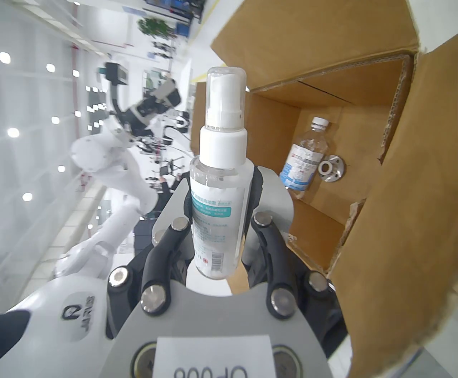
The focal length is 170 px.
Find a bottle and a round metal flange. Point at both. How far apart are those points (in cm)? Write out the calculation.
Bottle: pixel (222, 172), depth ≈ 9.5 cm
Round metal flange: pixel (331, 168), depth ≈ 33.6 cm
Gap across the image ≈ 22.2 cm
Depth gap = 33.6 - 9.5 = 24.1 cm
Distance = √(gap across the image² + depth gap²) = √(22.2² + 24.1²) = 32.8 cm
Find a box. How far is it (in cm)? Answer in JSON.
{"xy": [380, 230], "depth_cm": 12.2}
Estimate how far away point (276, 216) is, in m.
0.093
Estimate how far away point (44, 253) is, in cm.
490.8
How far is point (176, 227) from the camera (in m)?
0.084
